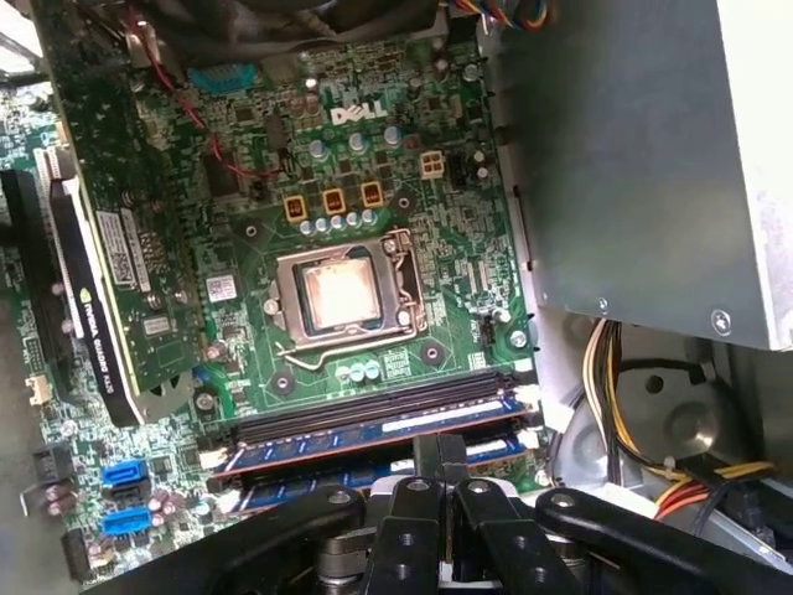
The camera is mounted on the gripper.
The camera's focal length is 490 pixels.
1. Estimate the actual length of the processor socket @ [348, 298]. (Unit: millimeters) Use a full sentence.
Lengthwise, the processor socket @ [348, 298] comes in at around 72 mm.
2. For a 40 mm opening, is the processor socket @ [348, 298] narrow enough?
No.
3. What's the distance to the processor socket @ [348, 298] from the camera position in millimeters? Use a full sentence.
The processor socket @ [348, 298] appears at a camera distance of 235 mm.
